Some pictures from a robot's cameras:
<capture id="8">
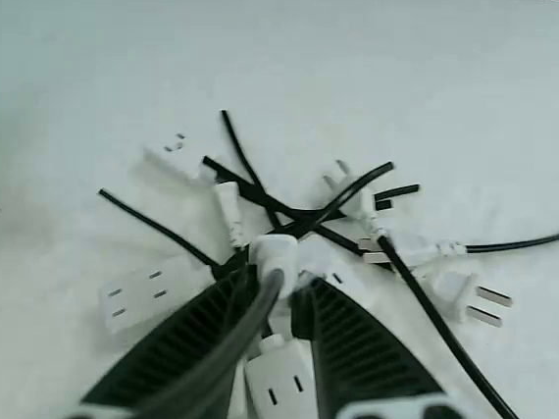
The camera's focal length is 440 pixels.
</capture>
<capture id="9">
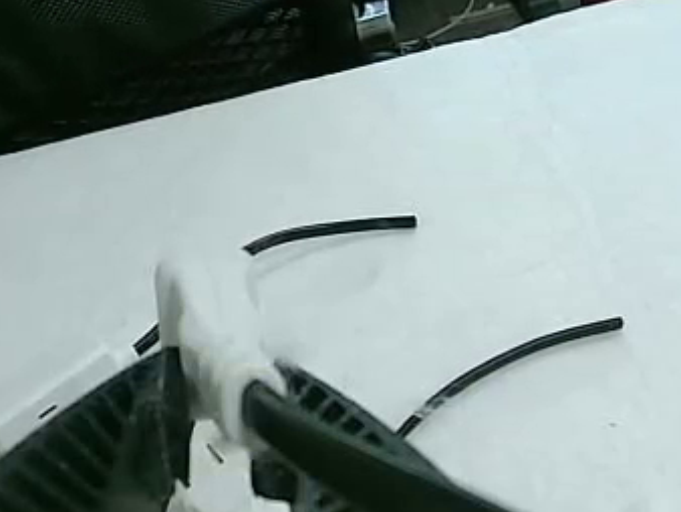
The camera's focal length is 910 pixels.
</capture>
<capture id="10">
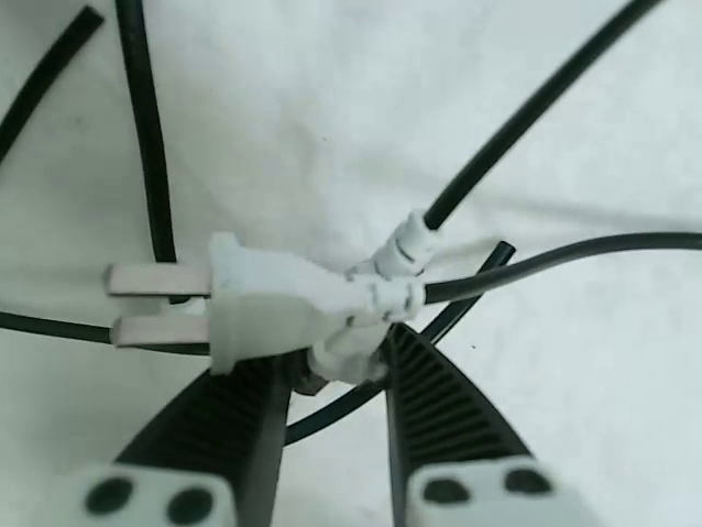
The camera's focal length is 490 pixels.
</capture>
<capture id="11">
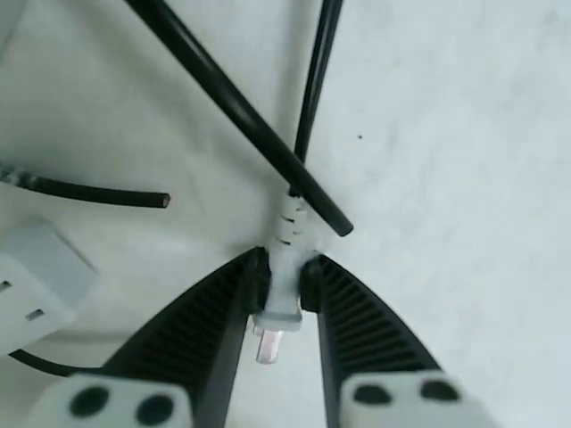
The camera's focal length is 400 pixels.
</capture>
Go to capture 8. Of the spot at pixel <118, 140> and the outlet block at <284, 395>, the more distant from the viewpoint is the spot at pixel <118, 140>.
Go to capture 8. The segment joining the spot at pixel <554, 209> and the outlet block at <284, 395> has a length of 6.9 inches.
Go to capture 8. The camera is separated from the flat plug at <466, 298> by 8.2 inches.
